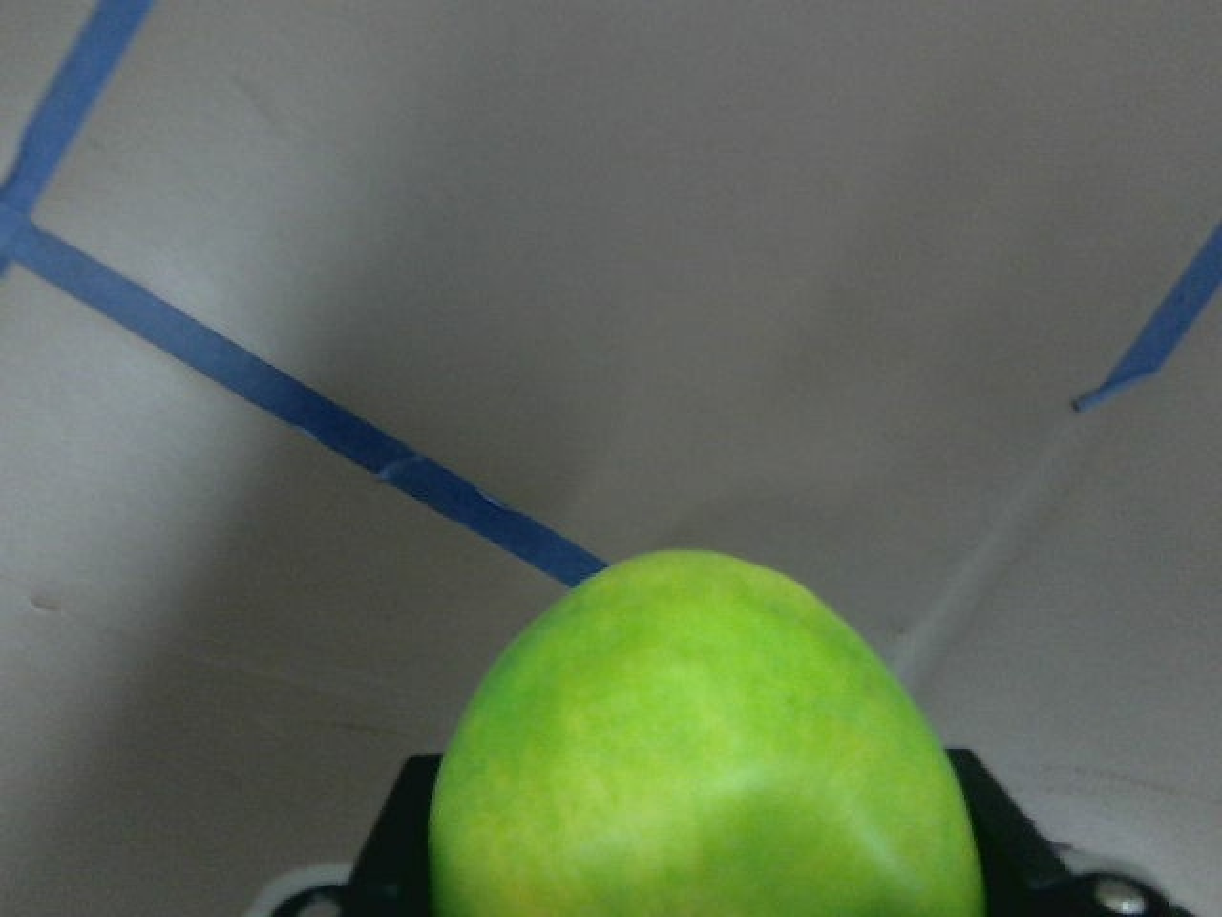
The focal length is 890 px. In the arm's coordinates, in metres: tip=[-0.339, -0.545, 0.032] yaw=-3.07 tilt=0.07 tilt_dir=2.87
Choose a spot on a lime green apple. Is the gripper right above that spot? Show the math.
Lime green apple: pixel (690, 744)
Where the gripper would land: (684, 779)
Error right in the picture ≈ -0.002 m
Error up in the picture ≈ 0.015 m
Picture right, in the arm's axes = (cos(yaw), sin(yaw)) = (cos(-3.07), sin(-3.07)) = (-0.997, -0.072)
Picture up, in the arm's axes = (-sin(yaw), cos(yaw)) = (0.072, -0.997)
Move = error right × picture right + error up × picture up = -0.002 × (-0.997, -0.072) + 0.015 × (0.072, -0.997) = (0.003, -0.015) m
Target = tip + move = (-0.339, -0.545) + (0.003, -0.015) = (-0.336, -0.560) m
Length of the move = √(0.003² + (-0.015)²) = 0.015 m
Lined up (within 0.02 m)? 0.015 < 0.02, so yes
